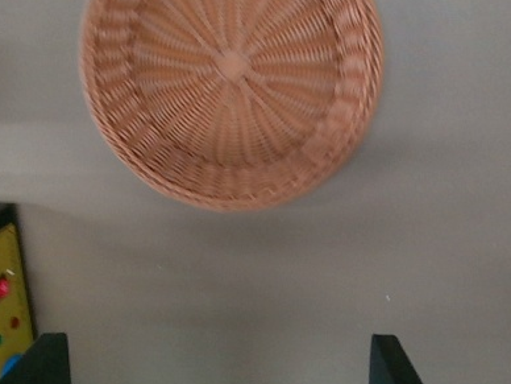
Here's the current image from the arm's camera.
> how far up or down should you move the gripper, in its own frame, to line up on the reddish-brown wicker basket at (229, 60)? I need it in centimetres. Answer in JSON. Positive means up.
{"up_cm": 11.2}
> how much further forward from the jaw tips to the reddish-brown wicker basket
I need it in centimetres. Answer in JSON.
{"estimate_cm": 39.1}
